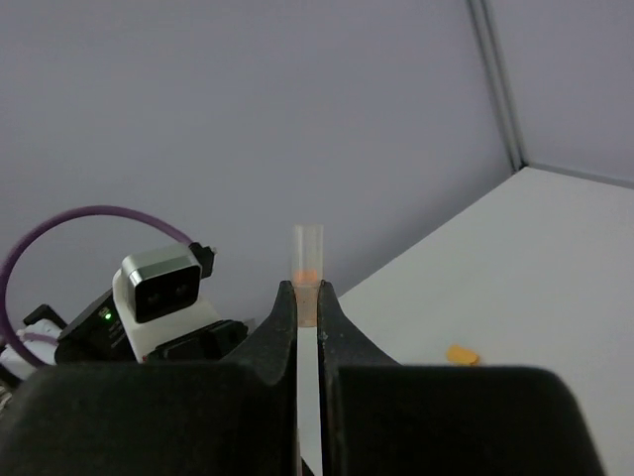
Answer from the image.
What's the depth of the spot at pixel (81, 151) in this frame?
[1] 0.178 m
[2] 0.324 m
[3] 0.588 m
3
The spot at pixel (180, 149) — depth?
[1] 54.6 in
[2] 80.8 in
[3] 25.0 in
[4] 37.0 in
3
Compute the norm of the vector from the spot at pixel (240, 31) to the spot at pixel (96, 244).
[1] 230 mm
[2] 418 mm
2
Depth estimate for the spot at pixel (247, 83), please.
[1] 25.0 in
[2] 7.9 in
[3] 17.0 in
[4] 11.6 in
1
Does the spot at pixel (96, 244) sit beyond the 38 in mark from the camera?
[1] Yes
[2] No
2
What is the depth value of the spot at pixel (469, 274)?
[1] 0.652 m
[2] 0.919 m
1
